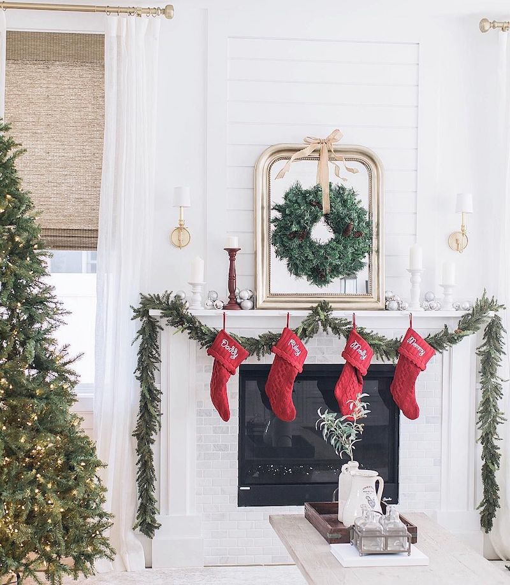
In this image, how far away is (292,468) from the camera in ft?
11.4

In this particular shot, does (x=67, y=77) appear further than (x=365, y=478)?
Yes

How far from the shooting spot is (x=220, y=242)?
344cm

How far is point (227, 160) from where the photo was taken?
3.44 meters

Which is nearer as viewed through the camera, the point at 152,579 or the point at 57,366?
the point at 57,366

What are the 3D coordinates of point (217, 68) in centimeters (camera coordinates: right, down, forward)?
(-19, -113, 342)

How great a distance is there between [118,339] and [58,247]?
570mm

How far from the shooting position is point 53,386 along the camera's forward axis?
2.68 metres

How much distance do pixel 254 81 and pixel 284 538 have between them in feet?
7.26

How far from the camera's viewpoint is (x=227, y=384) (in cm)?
341

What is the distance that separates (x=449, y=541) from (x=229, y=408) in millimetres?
1337

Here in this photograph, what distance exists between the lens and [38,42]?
3.40 metres

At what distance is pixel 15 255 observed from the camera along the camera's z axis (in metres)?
2.65

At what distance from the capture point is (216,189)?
3438 mm

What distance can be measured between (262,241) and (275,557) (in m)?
1.60

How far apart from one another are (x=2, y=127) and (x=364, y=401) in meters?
2.14

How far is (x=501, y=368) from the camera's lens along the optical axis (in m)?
3.52

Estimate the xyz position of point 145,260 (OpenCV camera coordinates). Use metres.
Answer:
(-0.54, -0.16, 3.35)

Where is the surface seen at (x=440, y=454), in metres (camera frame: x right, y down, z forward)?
(0.96, 0.84, 3.51)

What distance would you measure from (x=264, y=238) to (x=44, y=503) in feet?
5.27
